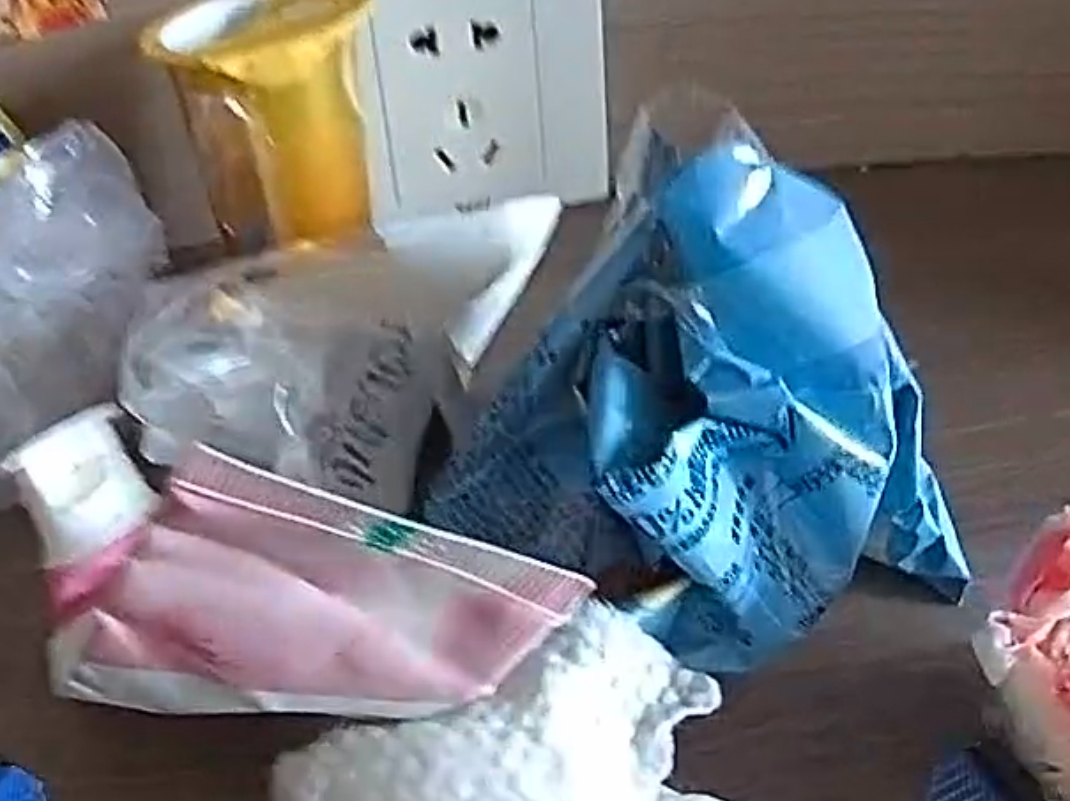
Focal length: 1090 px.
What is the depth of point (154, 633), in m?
0.138
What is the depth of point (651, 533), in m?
0.153
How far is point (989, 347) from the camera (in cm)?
25.8
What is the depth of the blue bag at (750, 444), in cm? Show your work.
Real size ≈ 6.8 cm
Endpoints: (649, 627), (862, 244)
Size in pixels = sqrt((862 - 649)^2 + (627 - 244)^2) = 438 px
Depth = focal length * real size / size in pixels = 1090 * 6.8 / 438 = 16.9 cm
